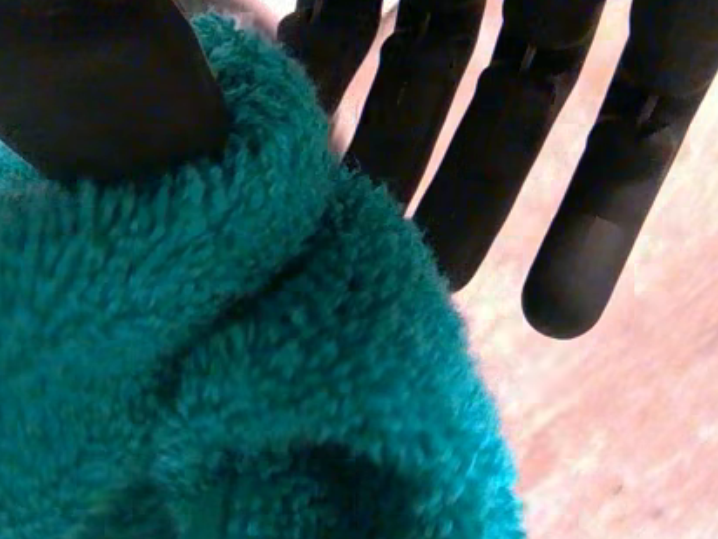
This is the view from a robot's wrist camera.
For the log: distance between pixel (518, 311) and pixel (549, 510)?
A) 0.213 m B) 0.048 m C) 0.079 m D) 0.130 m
A
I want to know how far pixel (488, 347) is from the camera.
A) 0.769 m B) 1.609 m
A
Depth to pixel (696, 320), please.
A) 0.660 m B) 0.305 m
A
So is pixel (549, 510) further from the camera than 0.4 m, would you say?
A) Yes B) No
A
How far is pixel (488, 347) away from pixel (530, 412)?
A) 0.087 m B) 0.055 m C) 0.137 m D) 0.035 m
A
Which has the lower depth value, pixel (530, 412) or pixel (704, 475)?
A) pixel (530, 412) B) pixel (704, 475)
B
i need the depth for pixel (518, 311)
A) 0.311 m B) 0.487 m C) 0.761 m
C
